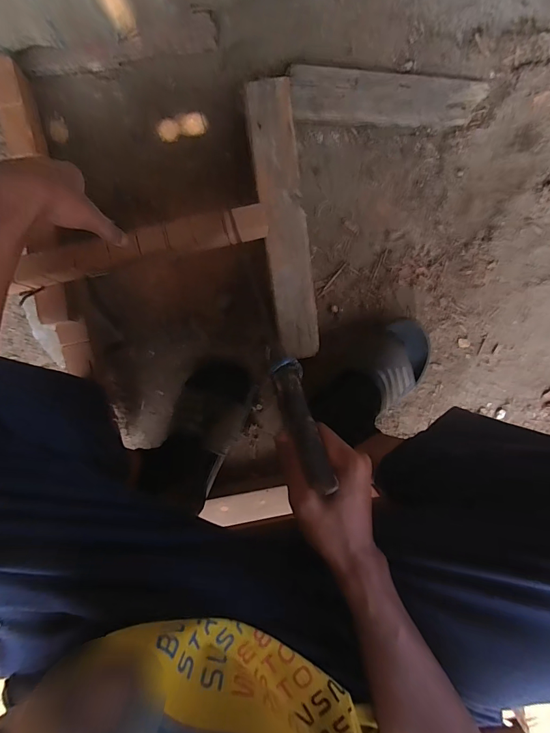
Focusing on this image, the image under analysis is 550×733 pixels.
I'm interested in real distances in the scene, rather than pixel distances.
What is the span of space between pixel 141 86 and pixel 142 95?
0.037 ft

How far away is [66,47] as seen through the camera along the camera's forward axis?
53.0 centimetres

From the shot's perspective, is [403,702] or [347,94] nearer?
[403,702]

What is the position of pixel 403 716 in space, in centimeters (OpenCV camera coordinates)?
(10.1, 27.4, 29.7)

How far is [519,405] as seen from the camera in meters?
0.63

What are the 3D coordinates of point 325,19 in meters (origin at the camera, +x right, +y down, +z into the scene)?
(0.074, -0.512, 0.560)

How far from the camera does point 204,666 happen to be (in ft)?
0.81

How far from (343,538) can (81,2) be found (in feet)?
2.21

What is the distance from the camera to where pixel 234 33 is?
1.809 ft

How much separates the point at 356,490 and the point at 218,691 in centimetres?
15.6

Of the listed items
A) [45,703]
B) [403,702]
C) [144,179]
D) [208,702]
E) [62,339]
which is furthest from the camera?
[144,179]

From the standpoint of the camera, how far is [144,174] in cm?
57.7

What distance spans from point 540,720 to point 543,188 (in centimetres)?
82.4

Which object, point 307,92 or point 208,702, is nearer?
point 208,702

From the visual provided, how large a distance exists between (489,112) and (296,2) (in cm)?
32.8

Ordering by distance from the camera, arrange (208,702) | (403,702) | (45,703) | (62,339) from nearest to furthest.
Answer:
1. (45,703)
2. (208,702)
3. (403,702)
4. (62,339)

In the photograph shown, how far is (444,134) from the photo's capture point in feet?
1.92

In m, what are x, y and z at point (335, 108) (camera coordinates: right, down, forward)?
(0.090, -0.381, 0.559)

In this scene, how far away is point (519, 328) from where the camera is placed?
24.45 inches

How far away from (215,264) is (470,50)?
49.9 centimetres

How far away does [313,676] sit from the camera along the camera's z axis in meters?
0.29

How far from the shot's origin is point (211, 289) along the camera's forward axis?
575mm

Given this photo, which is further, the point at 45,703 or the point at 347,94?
the point at 347,94
